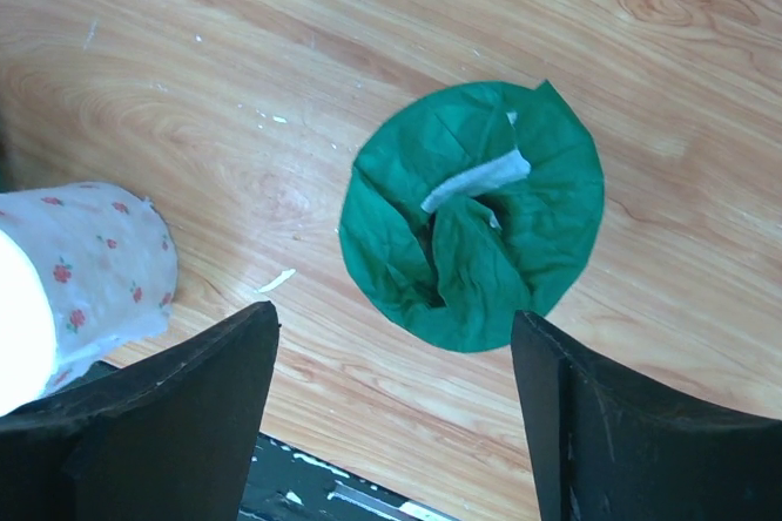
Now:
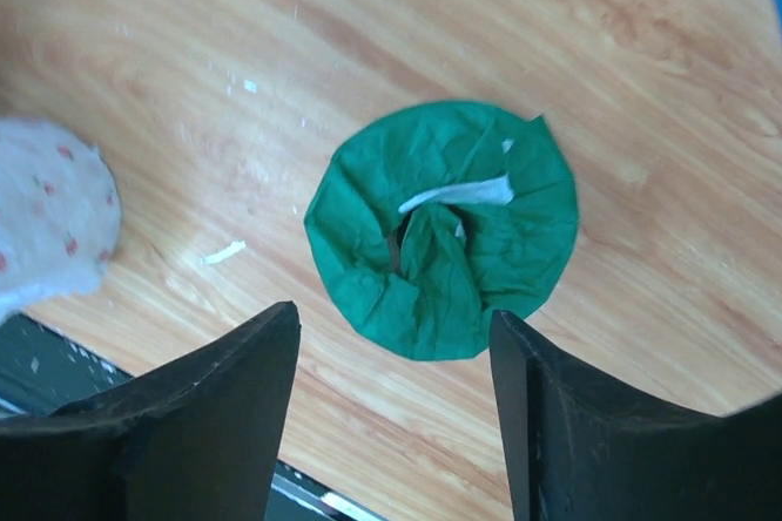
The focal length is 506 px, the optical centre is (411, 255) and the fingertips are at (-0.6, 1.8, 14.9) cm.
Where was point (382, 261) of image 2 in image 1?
[417, 261]
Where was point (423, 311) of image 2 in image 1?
[467, 307]
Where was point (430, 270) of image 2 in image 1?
[467, 262]
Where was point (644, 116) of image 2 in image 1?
[673, 88]
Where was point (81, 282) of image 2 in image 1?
[150, 325]
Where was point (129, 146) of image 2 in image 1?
[176, 192]
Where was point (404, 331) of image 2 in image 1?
[449, 330]
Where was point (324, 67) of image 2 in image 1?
[347, 90]
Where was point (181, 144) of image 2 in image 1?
[223, 184]
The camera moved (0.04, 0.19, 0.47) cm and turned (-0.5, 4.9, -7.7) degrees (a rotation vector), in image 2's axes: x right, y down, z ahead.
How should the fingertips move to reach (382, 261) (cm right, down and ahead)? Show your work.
Same point in image 1: (417, 261)
Lens distortion: small
Corrected for the turn = (417, 261) rotated by (0.5, -4.9, 7.7) degrees = (373, 254)
Shift in x = 373 − 382 = -9 px, too small to triangulate
Depth by eye ≈ 20.2 cm
Right of the camera = (x − centre x) × depth ÷ focal length = (382 − 411) × 20.2 ÷ 506 = -1.2 cm
Down from the camera = (y − centre y) × depth ÷ focal length = (261 − 255) × 20.2 ÷ 506 = 0.2 cm
From the fingertips = (right, down, depth) − fingertips = (-1.2, 0.2, 20.2) − (-0.6, 1.8, 14.9) = (-0.6, -1.6, 5.3) cm
Between the fingers? no
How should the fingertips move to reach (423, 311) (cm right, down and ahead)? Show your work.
Same point in image 1: (467, 307)
Lens distortion: small
Corrected for the turn = (467, 307) rotated by (0.5, -4.9, 7.7) degrees = (416, 306)
Shift in x = 416 − 423 = -7 px, too small to triangulate
Depth by eye ≈ 20.5 cm
Right of the camera = (x − centre x) × depth ÷ focal length = (423 − 411) × 20.5 ÷ 506 = 0.5 cm
Down from the camera = (y − centre y) × depth ÷ focal length = (311 − 255) × 20.5 ÷ 506 = 2.3 cm
From the fingertips = (right, down, depth) − fingertips = (0.5, 2.3, 20.5) − (-0.6, 1.8, 14.9) = (1.1, 0.5, 5.6) cm
Between the fingers? no
